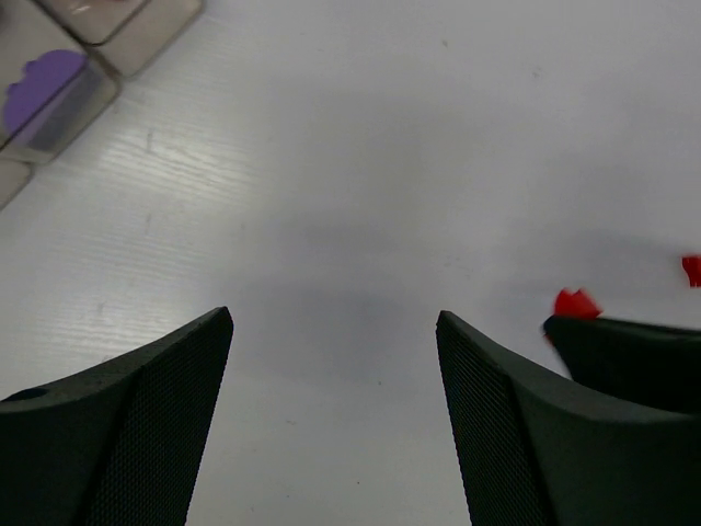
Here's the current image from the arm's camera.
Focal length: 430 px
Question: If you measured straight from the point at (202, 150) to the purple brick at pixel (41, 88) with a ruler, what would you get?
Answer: It comes to 9.3cm.

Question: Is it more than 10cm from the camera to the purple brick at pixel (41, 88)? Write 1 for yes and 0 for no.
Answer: 1

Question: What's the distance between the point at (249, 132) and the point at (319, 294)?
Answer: Around 12.6cm, point to point.

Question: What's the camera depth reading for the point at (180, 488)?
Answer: 10.9cm, roughly.

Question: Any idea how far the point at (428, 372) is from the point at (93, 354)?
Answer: About 25.1cm, straight-line.

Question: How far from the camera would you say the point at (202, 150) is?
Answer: Somewhere near 29.3cm.

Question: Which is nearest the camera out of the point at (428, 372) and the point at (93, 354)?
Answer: The point at (93, 354), I think.

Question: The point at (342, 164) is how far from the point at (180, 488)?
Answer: Somewhere around 24.6cm.

